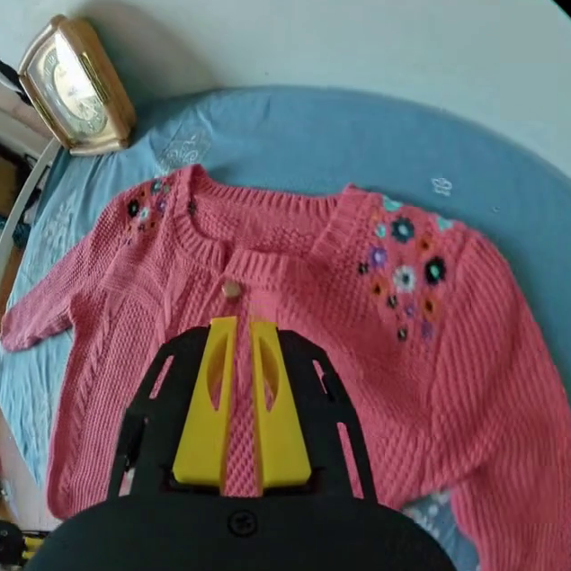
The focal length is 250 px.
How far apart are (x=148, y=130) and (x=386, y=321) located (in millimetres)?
553

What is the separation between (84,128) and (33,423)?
0.748 meters

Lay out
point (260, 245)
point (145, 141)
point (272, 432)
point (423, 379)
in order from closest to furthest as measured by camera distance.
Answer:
point (272, 432)
point (423, 379)
point (260, 245)
point (145, 141)

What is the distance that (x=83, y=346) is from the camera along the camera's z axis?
304 millimetres

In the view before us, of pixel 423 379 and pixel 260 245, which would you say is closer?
pixel 423 379

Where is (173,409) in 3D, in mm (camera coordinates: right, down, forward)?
(-34, 37, 65)

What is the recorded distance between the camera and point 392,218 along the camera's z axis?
0.748 feet

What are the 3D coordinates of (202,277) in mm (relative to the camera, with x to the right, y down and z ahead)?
(-94, -11, 277)

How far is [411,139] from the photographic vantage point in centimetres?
27.8

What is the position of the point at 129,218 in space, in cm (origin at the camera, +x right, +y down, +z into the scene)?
(-23.3, -11.3, 33.4)

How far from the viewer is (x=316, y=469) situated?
5.6 cm

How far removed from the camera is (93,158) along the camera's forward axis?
0.489 meters

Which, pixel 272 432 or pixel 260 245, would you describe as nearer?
pixel 272 432

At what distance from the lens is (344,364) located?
0.207 m

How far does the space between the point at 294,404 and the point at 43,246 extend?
76.7cm

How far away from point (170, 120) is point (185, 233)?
0.307m

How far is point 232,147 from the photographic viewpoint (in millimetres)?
340

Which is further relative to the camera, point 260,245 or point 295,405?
point 260,245

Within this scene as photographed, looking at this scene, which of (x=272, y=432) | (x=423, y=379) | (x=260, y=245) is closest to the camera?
(x=272, y=432)

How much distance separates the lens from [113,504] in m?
0.032

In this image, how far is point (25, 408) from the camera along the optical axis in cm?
33.6

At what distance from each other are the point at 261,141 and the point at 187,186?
120 millimetres

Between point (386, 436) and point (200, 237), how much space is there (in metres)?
0.288
